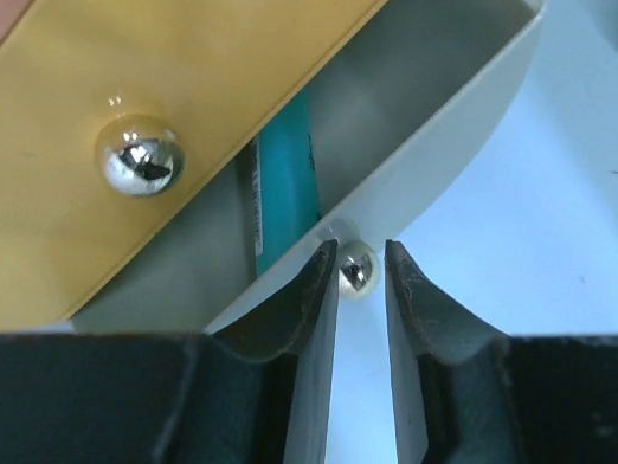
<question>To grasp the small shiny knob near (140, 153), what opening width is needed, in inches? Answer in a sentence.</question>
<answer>The true width of the small shiny knob near (140, 153) is 0.8 inches.</answer>
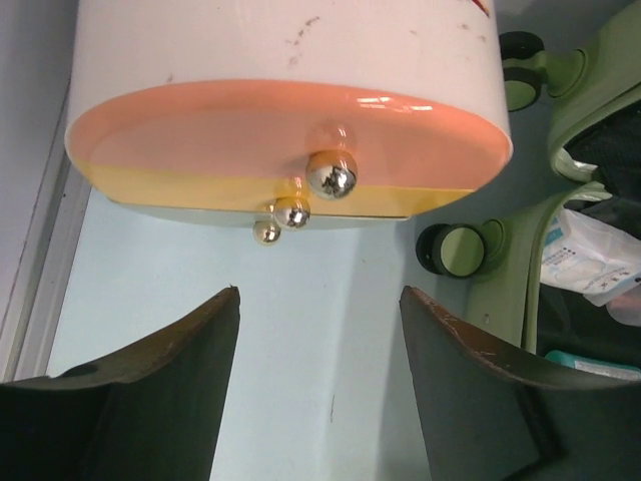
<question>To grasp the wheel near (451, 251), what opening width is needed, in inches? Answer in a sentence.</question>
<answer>The true width of the wheel near (451, 251) is 2.7 inches.</answer>
